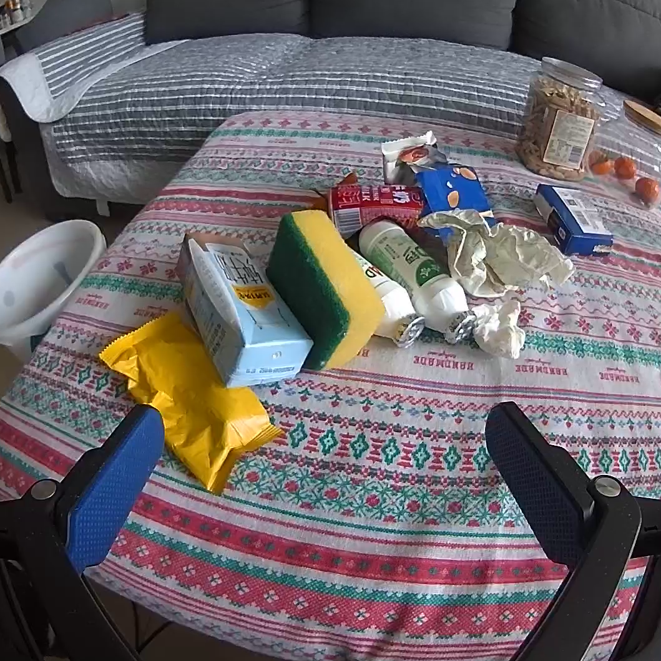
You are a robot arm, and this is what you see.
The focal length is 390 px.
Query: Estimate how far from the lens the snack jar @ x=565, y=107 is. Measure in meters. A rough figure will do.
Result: 0.35
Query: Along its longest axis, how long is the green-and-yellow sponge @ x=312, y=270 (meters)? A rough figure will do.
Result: 0.09
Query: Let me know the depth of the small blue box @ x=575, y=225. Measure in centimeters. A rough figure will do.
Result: 31
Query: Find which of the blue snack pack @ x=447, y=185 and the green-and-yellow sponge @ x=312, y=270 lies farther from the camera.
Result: blue snack pack
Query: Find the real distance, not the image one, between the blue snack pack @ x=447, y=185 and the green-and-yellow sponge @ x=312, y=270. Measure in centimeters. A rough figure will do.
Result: 16
